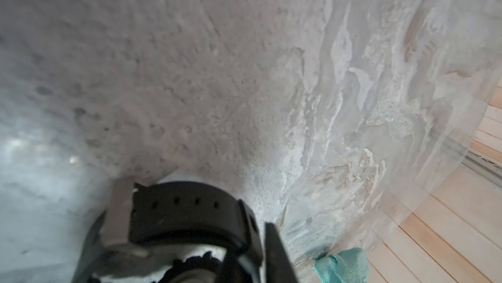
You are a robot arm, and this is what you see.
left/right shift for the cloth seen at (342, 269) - 11.4 cm right
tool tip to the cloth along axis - 9.5 cm
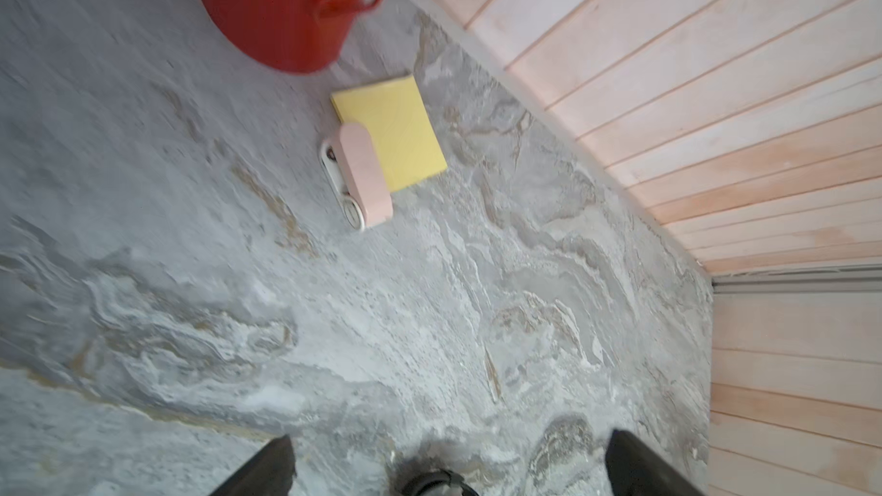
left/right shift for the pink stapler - 6.7 cm left
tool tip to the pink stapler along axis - 15.8 cm
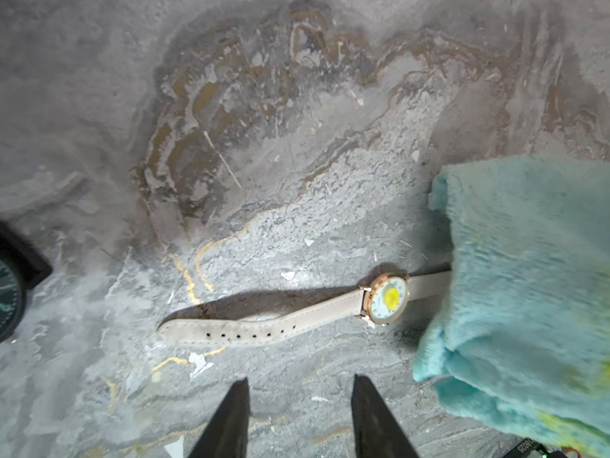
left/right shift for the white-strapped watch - 4.5 cm right
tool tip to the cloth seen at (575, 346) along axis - 2.7 cm
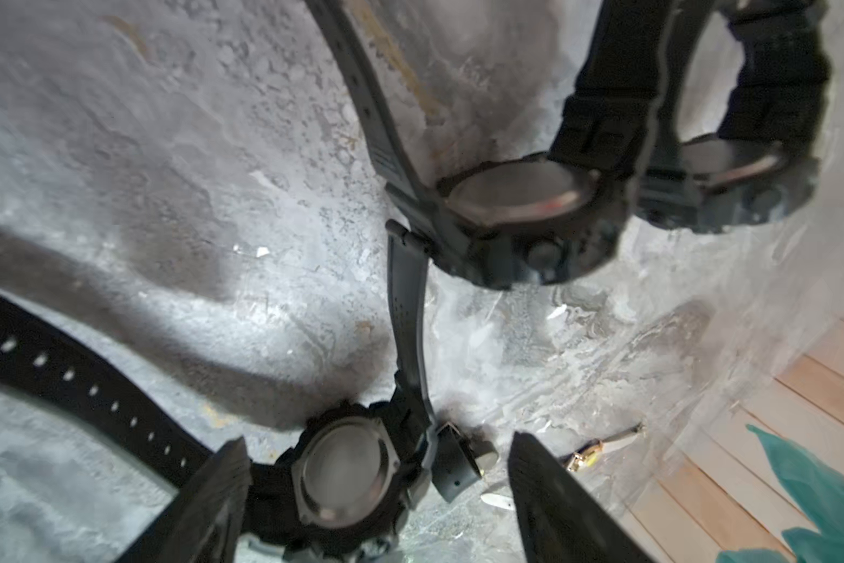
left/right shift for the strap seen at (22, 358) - 8.0 cm left
